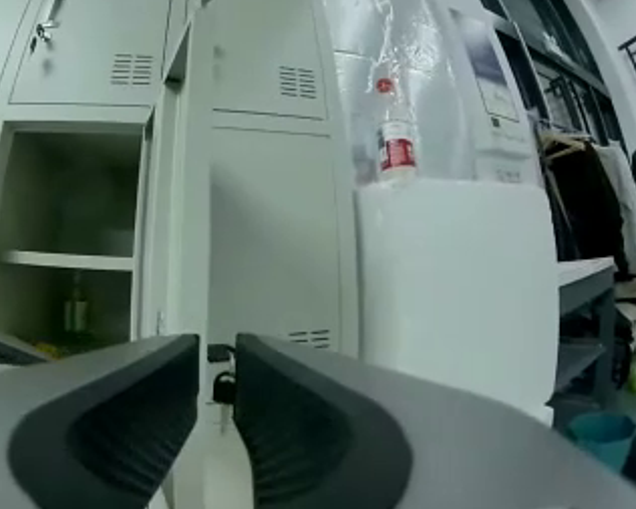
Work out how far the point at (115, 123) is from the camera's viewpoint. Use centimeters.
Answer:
35.6 centimeters
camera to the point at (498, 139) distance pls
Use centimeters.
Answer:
142.2 centimeters
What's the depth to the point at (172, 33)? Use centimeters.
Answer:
38.8 centimeters
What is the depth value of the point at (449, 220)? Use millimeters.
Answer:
531 millimeters
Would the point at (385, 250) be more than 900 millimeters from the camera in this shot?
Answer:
no
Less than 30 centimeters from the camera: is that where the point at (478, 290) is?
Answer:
no
